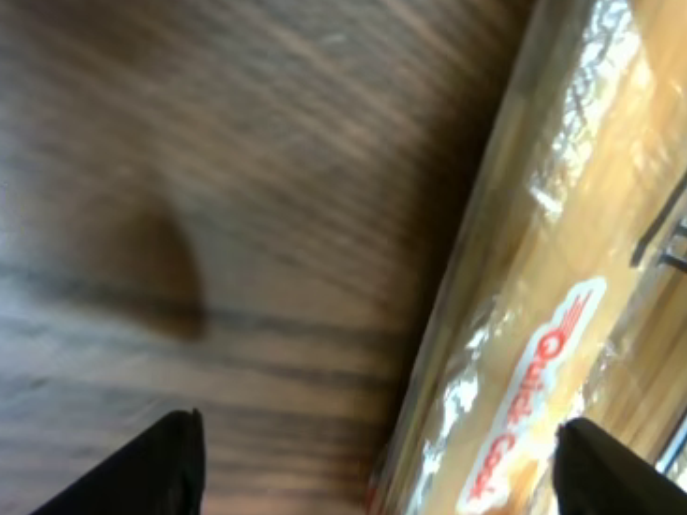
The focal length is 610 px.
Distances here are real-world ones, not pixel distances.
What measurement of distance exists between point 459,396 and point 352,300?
0.032m

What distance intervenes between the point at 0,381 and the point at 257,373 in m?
0.044

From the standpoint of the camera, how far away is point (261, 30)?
0.088 m

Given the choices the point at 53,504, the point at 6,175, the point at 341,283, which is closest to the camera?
the point at 53,504

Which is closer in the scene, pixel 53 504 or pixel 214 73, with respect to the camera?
pixel 53 504

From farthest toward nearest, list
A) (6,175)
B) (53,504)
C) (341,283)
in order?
1. (341,283)
2. (6,175)
3. (53,504)

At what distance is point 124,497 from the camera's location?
7.2 centimetres

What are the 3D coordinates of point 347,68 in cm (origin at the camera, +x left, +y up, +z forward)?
(-0.1, 3.0, 9.4)

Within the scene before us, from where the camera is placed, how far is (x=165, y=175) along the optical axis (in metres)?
0.096

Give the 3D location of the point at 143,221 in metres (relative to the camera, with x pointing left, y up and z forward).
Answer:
(0.032, 0.006, 0.099)

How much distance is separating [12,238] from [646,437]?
103 millimetres

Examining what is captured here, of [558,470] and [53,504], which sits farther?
[558,470]

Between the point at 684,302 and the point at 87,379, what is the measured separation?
0.100 metres

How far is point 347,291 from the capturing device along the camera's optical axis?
0.119 metres

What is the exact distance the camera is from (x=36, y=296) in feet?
0.329

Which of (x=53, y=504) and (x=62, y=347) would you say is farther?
(x=62, y=347)

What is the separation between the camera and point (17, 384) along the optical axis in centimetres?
10.8

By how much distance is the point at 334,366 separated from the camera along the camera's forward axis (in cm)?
12.8

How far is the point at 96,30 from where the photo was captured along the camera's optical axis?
0.269ft

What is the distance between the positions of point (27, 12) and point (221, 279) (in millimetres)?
50

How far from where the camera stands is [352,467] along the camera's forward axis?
0.147 m

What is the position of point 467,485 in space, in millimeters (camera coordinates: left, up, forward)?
(-21, -39, 104)

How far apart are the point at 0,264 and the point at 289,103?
50mm
